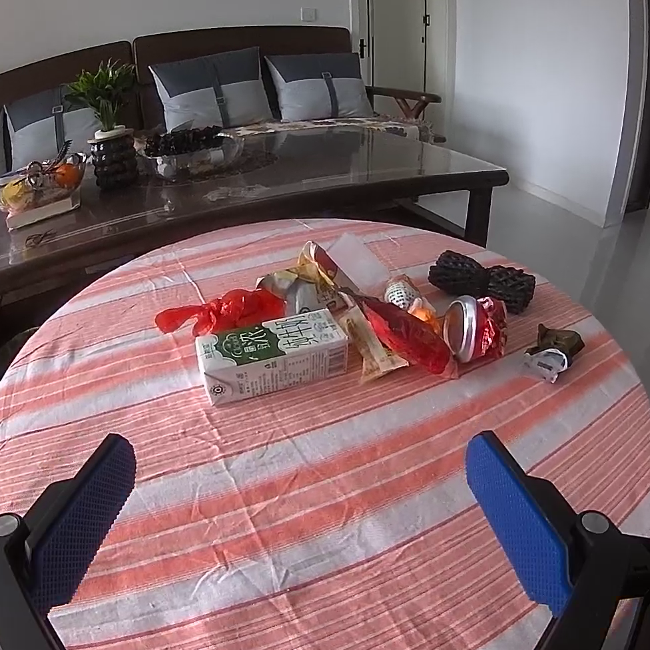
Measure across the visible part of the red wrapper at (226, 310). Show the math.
Actual span ≈ 12.2 cm
Edge pixels: (155, 324), (282, 300)
Span in pixels = √((282 - 155)² + (324 - 300)²) = 129 px
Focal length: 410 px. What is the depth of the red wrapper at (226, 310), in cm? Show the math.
Depth = focal length · actual span / span in pixels = 410 · 12.2 / 129 = 38.8 cm
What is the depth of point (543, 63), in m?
1.85
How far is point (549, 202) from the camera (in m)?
2.29
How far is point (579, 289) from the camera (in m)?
1.39
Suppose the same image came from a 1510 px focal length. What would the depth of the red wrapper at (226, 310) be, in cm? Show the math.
Depth = focal length · actual span / span in pixels = 1510 · 12.2 / 129 = 142.8 cm
